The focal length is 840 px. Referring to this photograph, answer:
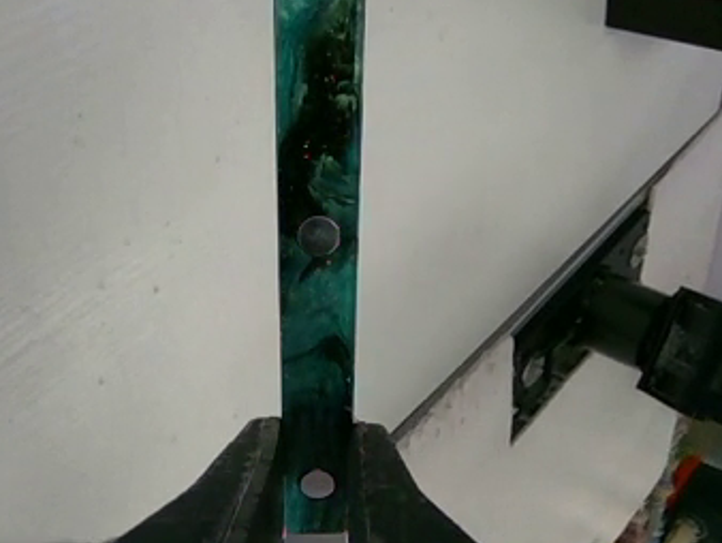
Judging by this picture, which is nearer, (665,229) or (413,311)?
(413,311)

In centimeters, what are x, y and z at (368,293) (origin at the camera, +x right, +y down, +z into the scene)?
(0.4, 1.2, 42.5)

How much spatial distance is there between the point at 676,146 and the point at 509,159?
28.0 centimetres

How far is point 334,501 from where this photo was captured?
13.9 cm

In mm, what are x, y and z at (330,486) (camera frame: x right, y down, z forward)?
(-5, 36, 138)

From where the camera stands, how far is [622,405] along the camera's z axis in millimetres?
866

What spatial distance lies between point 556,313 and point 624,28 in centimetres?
20.3

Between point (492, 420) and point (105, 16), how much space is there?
43.2cm

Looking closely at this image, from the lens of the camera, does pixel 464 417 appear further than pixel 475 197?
Yes

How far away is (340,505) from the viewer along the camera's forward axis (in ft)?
0.457

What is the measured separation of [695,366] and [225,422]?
0.361 m

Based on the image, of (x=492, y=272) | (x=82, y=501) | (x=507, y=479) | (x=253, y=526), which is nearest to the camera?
(x=253, y=526)

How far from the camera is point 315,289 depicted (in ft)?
0.415

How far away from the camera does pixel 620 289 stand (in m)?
0.643

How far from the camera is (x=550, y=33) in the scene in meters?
0.477

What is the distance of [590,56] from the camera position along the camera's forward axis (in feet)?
1.722

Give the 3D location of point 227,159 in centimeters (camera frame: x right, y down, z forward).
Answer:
(-5.0, -4.2, 31.7)

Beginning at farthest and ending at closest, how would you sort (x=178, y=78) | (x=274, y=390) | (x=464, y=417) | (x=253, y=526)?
(x=464, y=417), (x=274, y=390), (x=178, y=78), (x=253, y=526)

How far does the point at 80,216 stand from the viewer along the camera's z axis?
0.900 feet

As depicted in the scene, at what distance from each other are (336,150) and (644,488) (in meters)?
1.103

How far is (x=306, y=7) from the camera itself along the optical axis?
0.111 metres

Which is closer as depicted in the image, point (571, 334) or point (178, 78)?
point (178, 78)

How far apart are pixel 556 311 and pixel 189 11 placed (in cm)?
40.7
